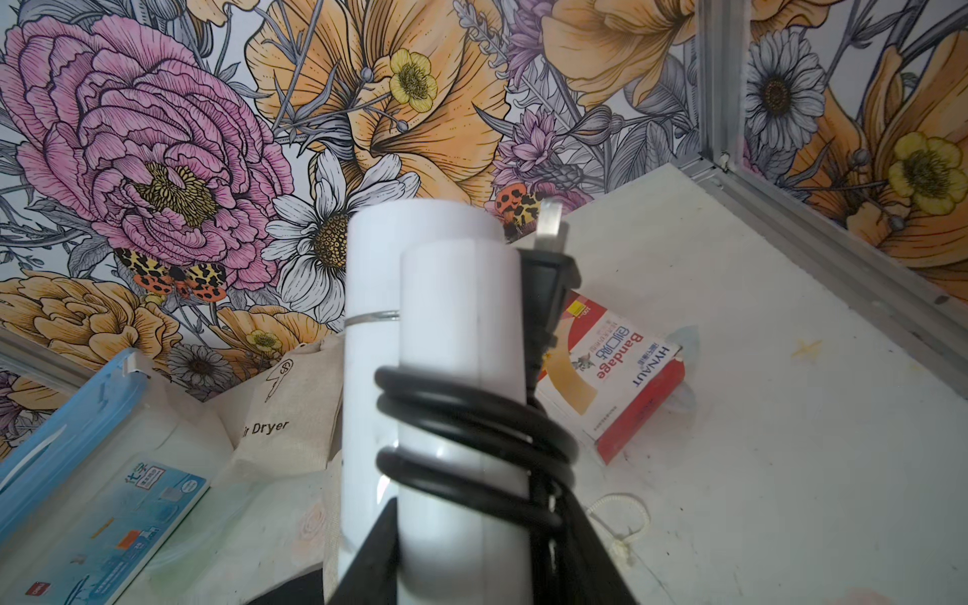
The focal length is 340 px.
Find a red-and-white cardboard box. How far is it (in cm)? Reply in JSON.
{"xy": [613, 370], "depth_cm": 29.1}
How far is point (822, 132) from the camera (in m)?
0.36
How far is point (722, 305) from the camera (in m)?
0.33
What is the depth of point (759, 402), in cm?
26.7
